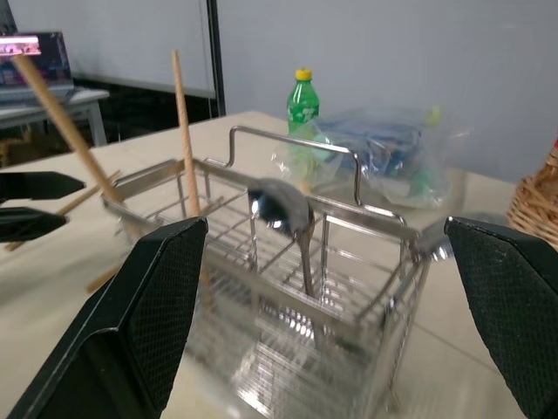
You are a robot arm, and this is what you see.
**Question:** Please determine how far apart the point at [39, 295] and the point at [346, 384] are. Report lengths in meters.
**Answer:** around 0.322 m

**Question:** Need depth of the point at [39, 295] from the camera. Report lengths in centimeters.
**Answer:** around 34.3 cm

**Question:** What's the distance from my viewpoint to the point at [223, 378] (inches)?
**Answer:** around 9.7 in

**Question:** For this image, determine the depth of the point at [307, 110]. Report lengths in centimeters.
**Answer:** around 61.3 cm

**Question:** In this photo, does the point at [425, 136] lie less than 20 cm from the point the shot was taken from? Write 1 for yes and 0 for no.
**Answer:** 0

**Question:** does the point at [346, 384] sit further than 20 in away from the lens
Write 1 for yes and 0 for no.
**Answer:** 0

